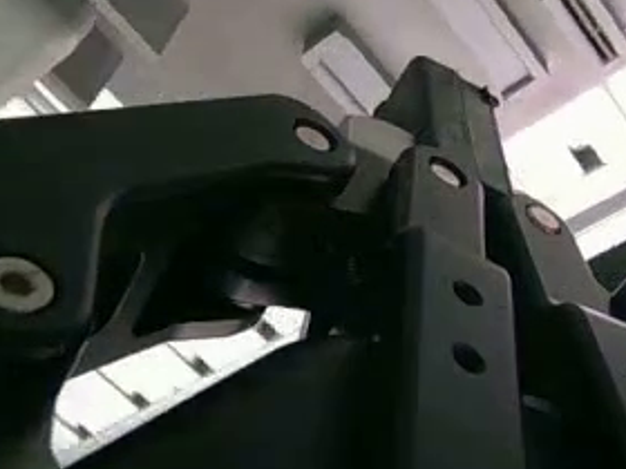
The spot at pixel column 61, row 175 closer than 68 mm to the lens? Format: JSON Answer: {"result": false}
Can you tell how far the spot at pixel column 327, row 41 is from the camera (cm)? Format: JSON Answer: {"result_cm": 29.3}
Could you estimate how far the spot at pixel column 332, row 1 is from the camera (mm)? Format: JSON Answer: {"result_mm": 296}
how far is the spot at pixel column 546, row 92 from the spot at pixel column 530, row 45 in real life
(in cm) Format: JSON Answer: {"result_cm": 2.2}
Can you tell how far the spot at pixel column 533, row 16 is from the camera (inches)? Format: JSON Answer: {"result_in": 11.4}
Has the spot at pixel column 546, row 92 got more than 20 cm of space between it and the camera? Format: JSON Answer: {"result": true}
